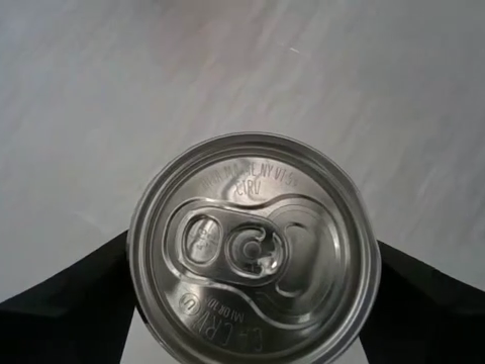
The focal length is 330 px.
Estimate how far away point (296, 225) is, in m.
0.075
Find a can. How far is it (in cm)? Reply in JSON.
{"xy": [255, 253], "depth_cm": 7.4}
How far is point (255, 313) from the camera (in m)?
0.071
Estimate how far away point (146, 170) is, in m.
0.204
